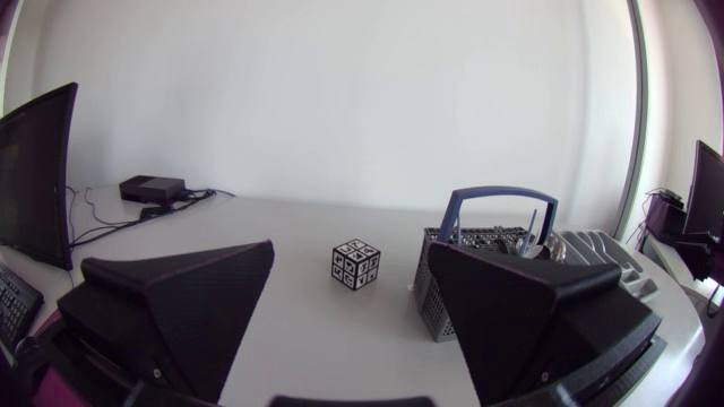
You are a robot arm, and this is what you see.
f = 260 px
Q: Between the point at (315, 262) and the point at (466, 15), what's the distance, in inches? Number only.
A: 32.6
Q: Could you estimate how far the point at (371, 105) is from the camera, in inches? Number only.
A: 28.2
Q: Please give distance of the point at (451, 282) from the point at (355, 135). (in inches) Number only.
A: 26.8
